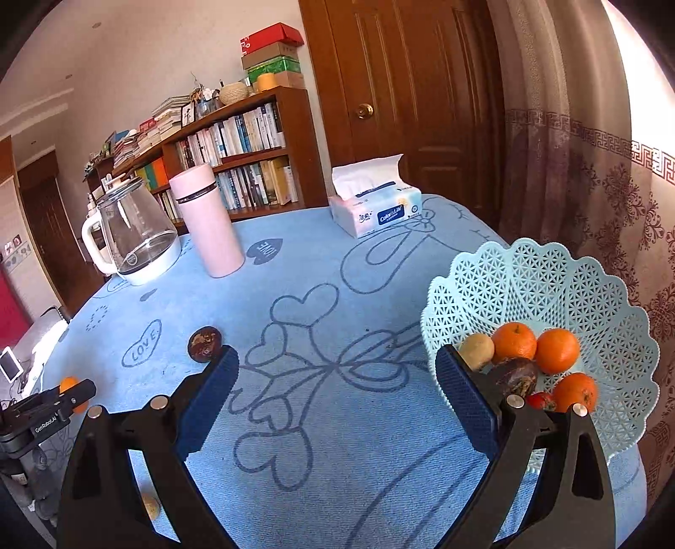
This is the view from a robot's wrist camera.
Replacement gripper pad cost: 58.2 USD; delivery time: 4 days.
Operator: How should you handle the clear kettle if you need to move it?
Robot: Grip it firmly by its handle, keep it upright and avoid knocking the glass.
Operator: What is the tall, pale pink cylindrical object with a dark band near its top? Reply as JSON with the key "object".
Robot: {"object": "insulated bottle"}
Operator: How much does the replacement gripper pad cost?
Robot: The replacement gripper pad costs 58.2 USD.
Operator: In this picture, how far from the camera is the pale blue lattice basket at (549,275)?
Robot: Measured from the camera, the pale blue lattice basket at (549,275) is 19.1 cm away.
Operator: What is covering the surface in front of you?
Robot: It is covered with a blue cloth patterned with hearts and looping lines.
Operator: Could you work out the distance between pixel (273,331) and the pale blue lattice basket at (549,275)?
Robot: Taking depth into account, pixel (273,331) and the pale blue lattice basket at (549,275) are 28.3 cm apart.
